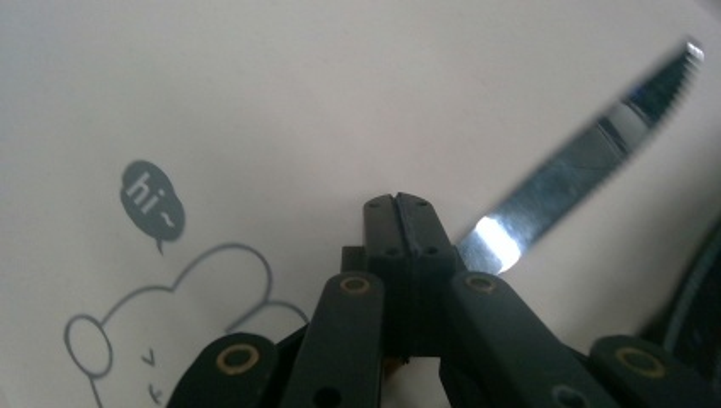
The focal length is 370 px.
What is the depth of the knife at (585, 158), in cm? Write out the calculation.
Actual span: about 1.5 cm
Endpoints: (570, 142), (604, 179)
Apparent span = sqrt((604 - 570)^2 + (179 - 142)^2) = 50 px
Depth = focal length * actual span / apparent span = 370 * 1.5 / 50 = 11.1 cm
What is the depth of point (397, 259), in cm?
7.7
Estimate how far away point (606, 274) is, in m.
0.11
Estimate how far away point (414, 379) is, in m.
0.10
